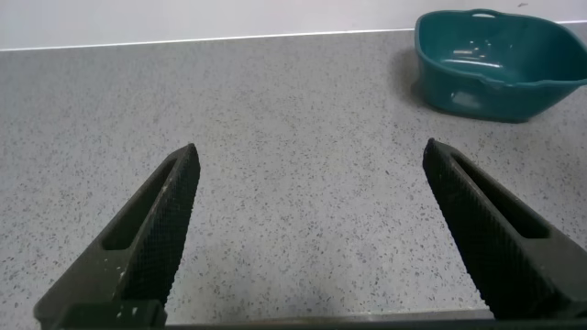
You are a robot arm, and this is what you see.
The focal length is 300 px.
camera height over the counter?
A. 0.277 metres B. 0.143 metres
A
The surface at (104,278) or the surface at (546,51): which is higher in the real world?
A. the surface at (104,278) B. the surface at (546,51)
A
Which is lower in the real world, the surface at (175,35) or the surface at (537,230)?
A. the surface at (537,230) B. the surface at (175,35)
B
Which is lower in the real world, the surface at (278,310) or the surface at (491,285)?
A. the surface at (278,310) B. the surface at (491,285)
A
